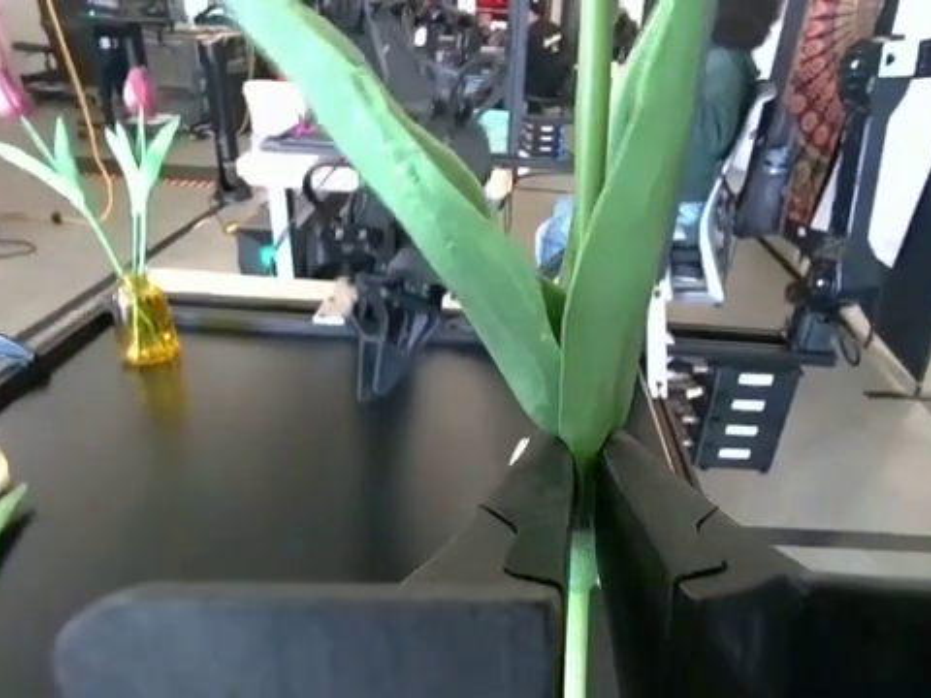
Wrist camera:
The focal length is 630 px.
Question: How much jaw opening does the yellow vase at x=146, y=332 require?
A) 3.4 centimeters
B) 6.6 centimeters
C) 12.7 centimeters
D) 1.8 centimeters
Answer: B

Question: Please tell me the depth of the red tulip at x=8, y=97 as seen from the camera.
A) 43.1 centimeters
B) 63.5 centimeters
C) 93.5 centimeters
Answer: B

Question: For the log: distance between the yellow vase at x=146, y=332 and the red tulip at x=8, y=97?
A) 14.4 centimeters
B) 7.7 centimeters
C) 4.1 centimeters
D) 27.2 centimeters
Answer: D

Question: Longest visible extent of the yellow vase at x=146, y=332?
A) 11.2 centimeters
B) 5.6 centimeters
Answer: A

